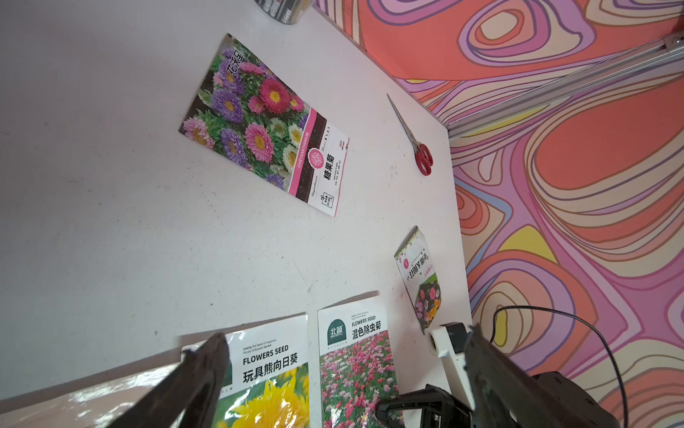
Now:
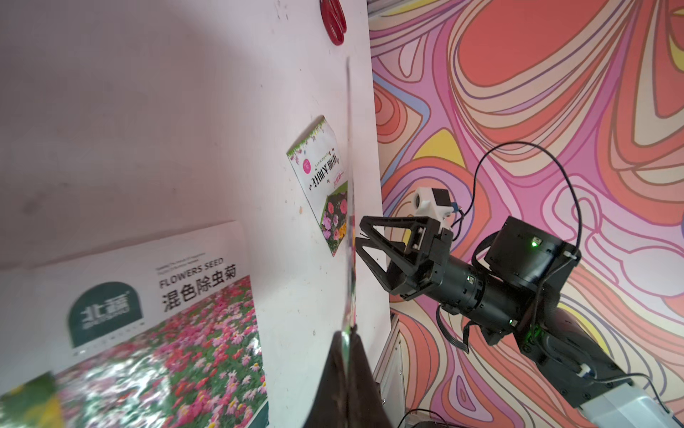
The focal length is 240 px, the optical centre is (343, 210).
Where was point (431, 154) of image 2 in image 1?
[517, 248]
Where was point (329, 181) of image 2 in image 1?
[421, 273]
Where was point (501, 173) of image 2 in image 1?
[601, 272]
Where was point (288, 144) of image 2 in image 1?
[395, 250]
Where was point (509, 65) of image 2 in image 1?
[592, 171]
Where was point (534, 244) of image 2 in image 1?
moved
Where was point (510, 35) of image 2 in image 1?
[587, 147]
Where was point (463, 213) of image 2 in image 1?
[561, 312]
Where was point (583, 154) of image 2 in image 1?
out of view
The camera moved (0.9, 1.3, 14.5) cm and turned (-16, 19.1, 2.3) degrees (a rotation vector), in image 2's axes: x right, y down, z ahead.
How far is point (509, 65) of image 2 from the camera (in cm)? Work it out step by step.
Same point in image 1: (592, 171)
Lens distortion: small, but non-square pixels can throw off triangulation
Depth ≈ 48.2 cm
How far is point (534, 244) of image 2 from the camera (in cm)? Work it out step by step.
Same point in image 1: it moved, so can't triangulate
Depth ≈ 26.1 cm
